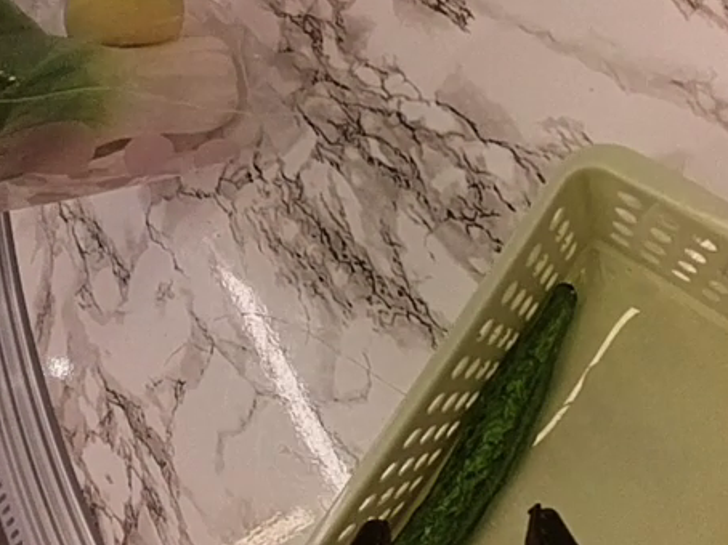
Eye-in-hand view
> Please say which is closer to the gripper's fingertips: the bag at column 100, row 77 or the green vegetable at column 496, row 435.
The green vegetable.
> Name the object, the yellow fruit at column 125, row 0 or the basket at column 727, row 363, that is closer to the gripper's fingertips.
The basket.
